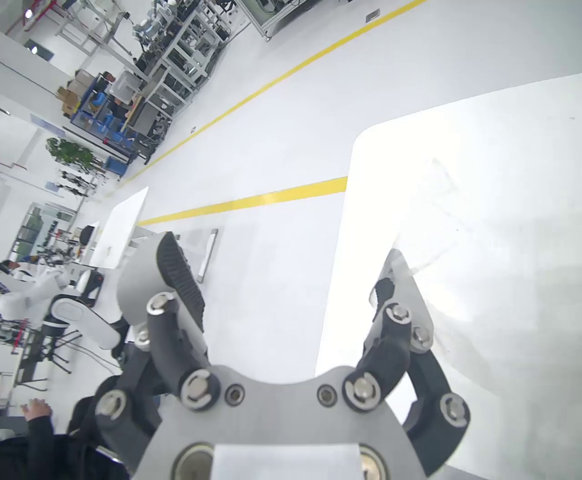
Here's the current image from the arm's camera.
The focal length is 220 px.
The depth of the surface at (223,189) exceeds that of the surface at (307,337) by 100 cm.
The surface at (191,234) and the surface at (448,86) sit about 223 cm from each other.
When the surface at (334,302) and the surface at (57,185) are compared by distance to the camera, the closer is the surface at (334,302).
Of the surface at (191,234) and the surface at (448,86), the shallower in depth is the surface at (448,86).
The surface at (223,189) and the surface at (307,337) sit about 156 cm from each other.
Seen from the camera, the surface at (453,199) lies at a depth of 35 cm.
